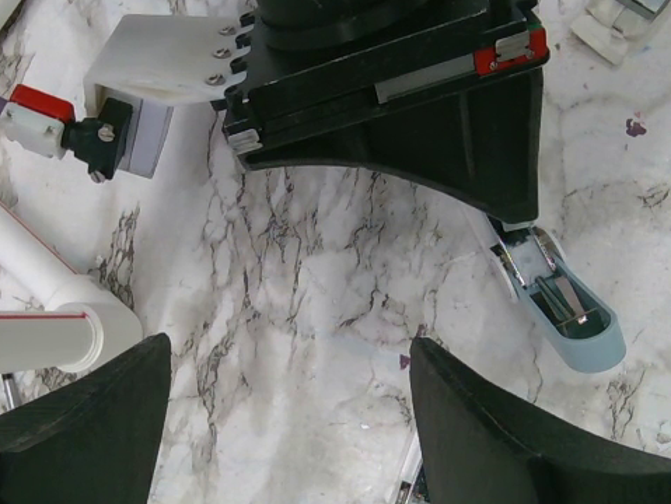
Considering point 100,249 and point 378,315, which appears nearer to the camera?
point 378,315

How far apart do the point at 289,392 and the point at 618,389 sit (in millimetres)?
157

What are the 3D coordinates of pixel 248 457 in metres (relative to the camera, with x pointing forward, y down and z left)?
(0.282, 0.108, 0.046)

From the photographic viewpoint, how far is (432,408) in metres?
0.121

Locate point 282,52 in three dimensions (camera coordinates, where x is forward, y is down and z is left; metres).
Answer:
(0.169, -0.060, 0.016)

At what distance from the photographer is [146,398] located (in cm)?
12.3

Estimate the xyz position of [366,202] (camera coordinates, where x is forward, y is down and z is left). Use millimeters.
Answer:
(283, -25, -16)

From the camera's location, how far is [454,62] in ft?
0.518

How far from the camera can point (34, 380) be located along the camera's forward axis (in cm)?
30.9

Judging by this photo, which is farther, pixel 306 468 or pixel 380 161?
pixel 306 468

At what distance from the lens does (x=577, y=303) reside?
0.679 ft

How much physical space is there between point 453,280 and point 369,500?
117mm

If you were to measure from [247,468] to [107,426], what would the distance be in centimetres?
20.0

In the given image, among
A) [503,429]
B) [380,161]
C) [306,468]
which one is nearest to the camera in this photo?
[503,429]

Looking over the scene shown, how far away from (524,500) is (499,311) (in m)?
0.204

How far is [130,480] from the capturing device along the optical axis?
0.112 m

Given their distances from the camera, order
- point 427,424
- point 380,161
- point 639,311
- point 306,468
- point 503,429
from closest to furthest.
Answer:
point 503,429 < point 427,424 < point 380,161 < point 639,311 < point 306,468

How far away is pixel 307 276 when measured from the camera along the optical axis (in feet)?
0.936

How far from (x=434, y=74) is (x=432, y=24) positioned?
14 mm

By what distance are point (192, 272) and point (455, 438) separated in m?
0.221

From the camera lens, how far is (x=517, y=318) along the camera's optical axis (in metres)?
0.264

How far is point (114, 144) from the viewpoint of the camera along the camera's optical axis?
7.66 inches
